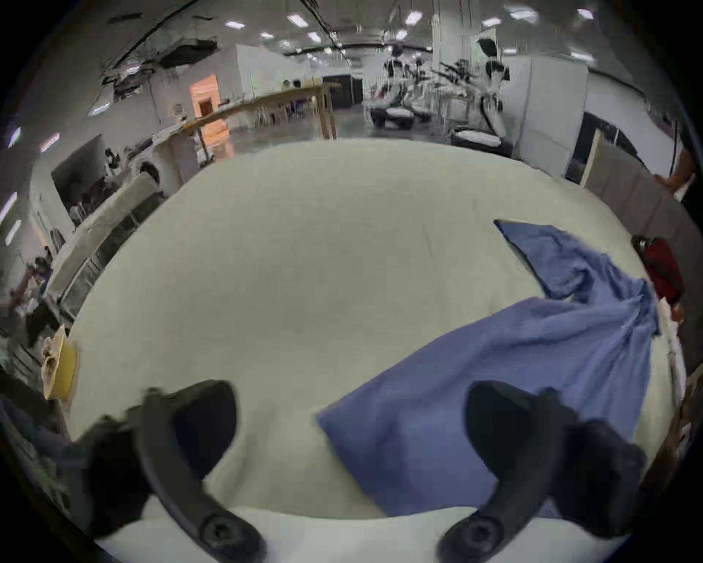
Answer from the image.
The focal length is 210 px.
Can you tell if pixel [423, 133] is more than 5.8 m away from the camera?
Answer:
No.
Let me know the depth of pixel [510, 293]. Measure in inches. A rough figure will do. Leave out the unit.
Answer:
8
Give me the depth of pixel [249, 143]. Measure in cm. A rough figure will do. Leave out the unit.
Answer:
340
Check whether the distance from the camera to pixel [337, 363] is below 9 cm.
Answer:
No.
